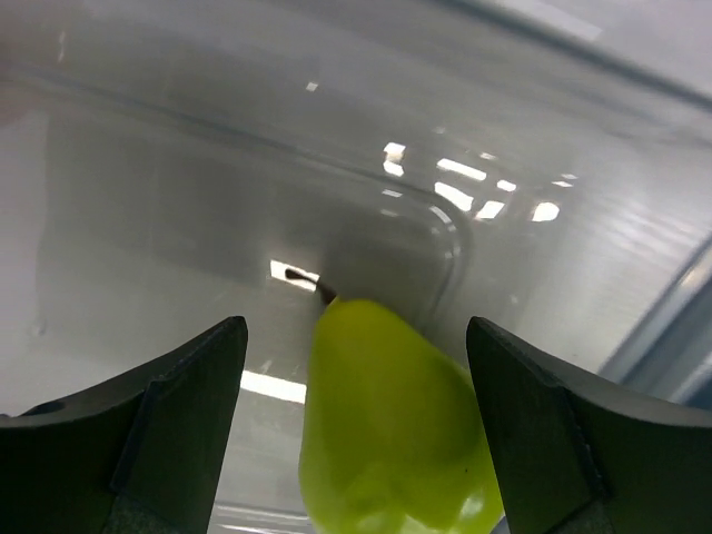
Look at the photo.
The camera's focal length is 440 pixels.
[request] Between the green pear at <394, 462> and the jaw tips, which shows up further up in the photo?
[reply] The jaw tips
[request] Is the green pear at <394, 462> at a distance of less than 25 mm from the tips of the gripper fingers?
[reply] No
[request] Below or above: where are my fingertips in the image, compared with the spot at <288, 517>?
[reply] Above
